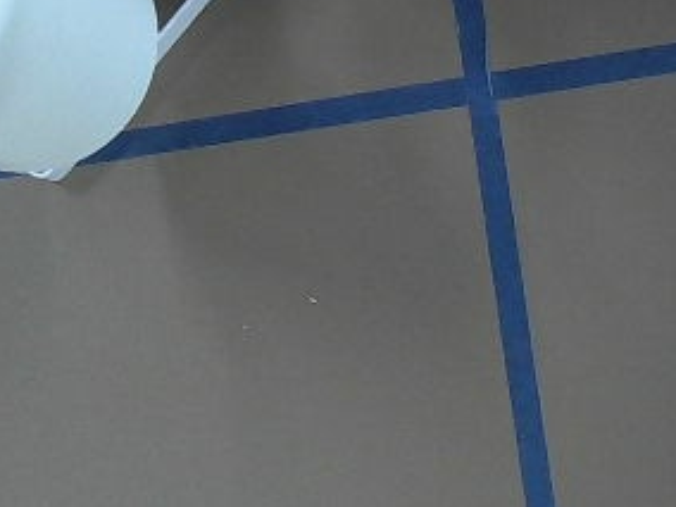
> depth check: the spot at x=3, y=265 vs the spot at x=91, y=34, which is farther
The spot at x=3, y=265.
> What is the distance between the spot at x=505, y=58 and the spot at x=91, y=34, measured point to point? No need to be exact.
About 16 centimetres.
> camera to the spot at x=260, y=34 distance pls
No need to be exact.
About 39 centimetres.
